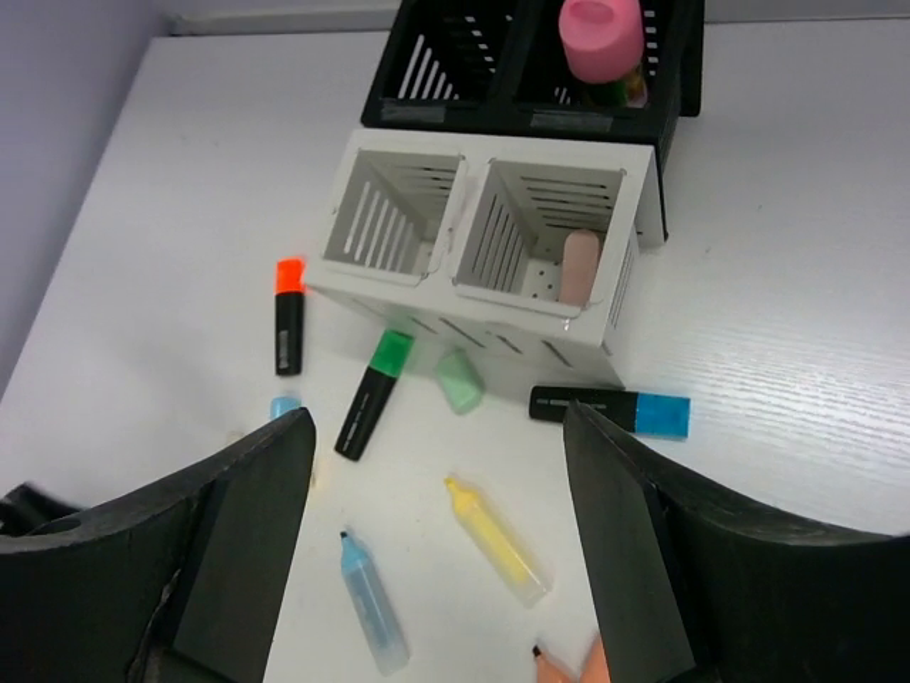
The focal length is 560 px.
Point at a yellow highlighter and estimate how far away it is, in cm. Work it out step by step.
Location: (498, 541)
Opposite edges: (449, 477), (539, 597)
Size in pixels = sqrt((539 - 449)**2 + (597 - 477)**2) = 150 px
Actual size ~ 10.1 cm
Distance from the camera = focal length * actual size / size in pixels = 560 * 10.1 / 150 = 37.7 cm
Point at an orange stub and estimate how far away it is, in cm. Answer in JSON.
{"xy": [289, 281], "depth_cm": 49.6}
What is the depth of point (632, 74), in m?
0.307
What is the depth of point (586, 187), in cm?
30.9
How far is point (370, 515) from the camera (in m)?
0.429
